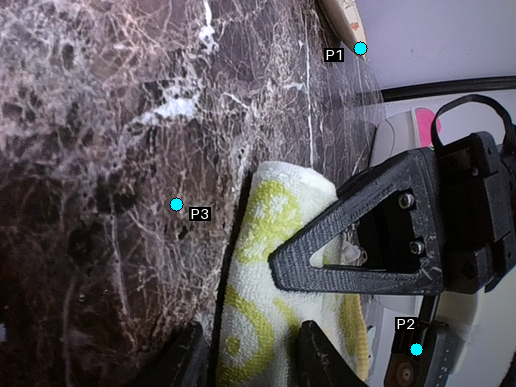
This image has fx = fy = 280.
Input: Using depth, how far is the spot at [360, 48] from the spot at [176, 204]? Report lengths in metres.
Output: 0.35 m
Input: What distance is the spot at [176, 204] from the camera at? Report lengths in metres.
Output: 0.09 m
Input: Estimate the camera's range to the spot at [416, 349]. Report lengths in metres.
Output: 0.12 m
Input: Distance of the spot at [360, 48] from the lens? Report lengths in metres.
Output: 0.32 m
